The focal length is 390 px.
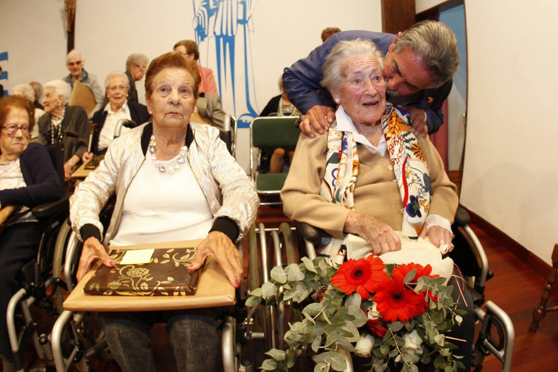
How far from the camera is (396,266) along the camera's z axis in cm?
123

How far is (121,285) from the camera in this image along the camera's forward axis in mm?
1172

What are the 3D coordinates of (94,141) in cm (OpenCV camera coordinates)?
(-171, -41, 357)

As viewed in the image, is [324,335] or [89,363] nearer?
[324,335]

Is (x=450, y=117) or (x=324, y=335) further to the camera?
(x=450, y=117)

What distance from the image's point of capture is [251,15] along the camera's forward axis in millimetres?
4980

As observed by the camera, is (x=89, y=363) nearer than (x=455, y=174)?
Yes

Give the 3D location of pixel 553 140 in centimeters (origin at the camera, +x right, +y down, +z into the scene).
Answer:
(174, -29, 246)

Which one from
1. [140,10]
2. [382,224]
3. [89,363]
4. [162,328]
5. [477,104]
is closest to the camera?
[382,224]

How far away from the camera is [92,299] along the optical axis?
45.3 inches

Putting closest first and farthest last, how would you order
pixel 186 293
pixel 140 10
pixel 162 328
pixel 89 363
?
1. pixel 186 293
2. pixel 89 363
3. pixel 162 328
4. pixel 140 10

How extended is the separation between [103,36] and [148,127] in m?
4.05

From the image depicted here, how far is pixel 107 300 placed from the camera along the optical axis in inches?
45.0

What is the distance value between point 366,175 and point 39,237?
63.3 inches

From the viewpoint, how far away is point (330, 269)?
4.22 ft

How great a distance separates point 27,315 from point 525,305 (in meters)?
2.67

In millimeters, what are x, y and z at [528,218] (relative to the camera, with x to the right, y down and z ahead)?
(1765, 233, 2738)

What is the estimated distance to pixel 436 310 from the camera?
115cm

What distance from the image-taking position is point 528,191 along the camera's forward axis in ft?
8.91

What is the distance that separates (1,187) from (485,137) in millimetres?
3454

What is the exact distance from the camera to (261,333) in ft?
5.12

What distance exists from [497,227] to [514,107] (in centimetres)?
96

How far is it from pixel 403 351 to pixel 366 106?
0.96 m
